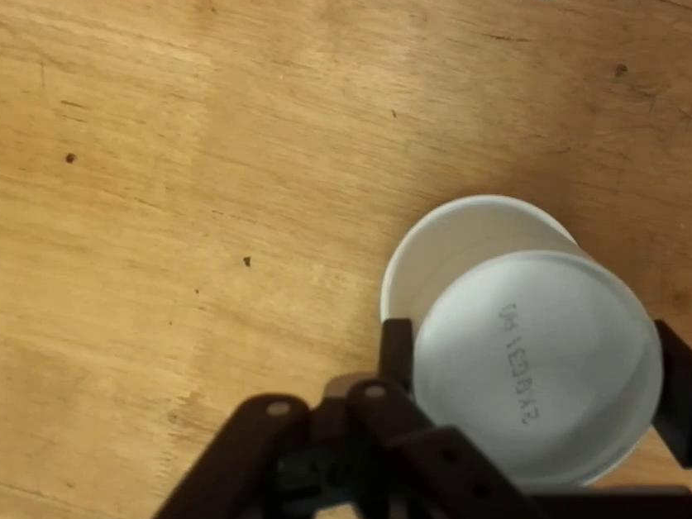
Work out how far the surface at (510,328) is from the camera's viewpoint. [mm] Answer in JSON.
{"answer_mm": 153}

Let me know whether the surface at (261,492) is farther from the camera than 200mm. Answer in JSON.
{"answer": false}

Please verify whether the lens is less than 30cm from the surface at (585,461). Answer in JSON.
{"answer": true}

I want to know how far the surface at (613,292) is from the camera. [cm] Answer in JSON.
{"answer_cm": 14.8}

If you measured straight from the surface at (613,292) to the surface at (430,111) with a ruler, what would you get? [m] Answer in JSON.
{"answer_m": 0.144}

